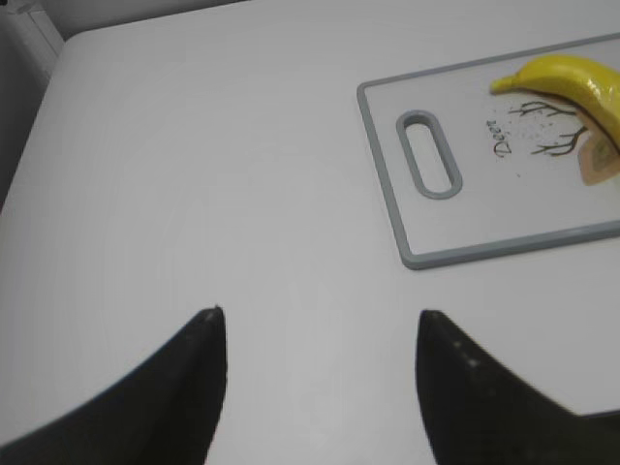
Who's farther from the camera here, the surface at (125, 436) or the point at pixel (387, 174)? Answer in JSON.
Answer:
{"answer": "point at pixel (387, 174)"}
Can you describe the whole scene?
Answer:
A white tabletop takes up most of the view, with a grey-edged cutting board on its right side and a yellow banana lying on the board. The board has a slot handle and a printed design with dark branching lines. Two dark, blurry gripper fingers reach in from the bottom edge.
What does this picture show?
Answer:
It shows a banana on a grey-rimmed cutting board on a white table, with two dark gripper fingers in the foreground.
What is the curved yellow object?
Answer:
It is a banana.
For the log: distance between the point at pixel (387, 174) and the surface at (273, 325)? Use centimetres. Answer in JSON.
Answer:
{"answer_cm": 17}
